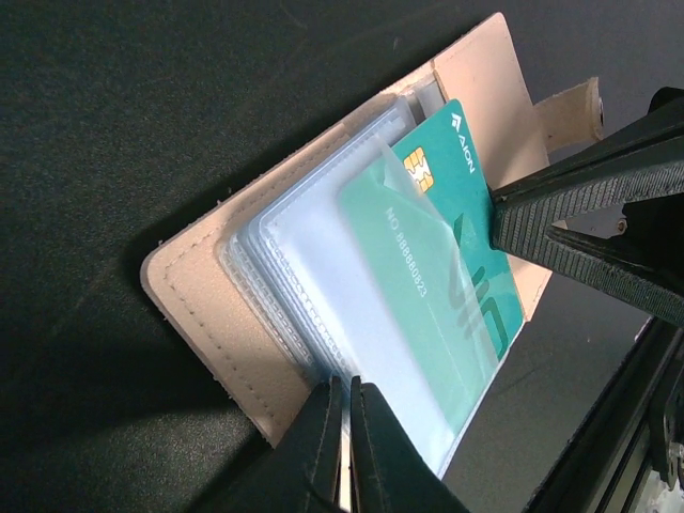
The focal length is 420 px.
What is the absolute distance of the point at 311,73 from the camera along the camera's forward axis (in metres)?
0.10

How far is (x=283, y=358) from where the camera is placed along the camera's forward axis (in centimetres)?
8.9

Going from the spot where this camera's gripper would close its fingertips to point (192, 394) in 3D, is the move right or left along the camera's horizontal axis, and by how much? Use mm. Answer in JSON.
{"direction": "left", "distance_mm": 30}

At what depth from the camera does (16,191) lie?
0.06 meters

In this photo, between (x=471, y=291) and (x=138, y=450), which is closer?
(x=138, y=450)

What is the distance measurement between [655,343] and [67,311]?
0.39 meters

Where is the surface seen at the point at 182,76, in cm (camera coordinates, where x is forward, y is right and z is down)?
(8.0, -3.1, -3.5)

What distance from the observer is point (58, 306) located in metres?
0.07

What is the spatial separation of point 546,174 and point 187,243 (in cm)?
10.9

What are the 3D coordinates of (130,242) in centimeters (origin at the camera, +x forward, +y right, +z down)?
(7.3, -3.7, -0.3)

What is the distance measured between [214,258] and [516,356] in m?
0.14

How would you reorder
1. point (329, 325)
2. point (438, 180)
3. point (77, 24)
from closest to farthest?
1. point (77, 24)
2. point (329, 325)
3. point (438, 180)

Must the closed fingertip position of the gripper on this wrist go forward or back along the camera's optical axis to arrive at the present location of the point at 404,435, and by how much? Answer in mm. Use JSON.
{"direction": "back", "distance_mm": 29}

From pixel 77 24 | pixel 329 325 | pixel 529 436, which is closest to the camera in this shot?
pixel 77 24

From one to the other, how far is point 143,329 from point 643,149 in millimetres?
138

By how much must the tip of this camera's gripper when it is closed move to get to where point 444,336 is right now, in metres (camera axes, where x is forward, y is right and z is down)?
(0.021, 0.027, -0.012)

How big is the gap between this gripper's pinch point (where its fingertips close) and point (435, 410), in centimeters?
3.3

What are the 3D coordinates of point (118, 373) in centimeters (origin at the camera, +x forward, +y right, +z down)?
(7.2, -3.9, 2.0)

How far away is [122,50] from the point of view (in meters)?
0.07

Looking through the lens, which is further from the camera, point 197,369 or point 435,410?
point 435,410

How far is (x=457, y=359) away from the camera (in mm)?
121

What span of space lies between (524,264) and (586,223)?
0.09 meters

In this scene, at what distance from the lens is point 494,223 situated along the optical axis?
0.13 meters

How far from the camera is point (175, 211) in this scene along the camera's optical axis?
0.257 ft

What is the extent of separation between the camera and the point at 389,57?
0.12 metres

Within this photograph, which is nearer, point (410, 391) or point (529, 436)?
point (410, 391)

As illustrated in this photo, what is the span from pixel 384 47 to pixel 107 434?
11.4cm
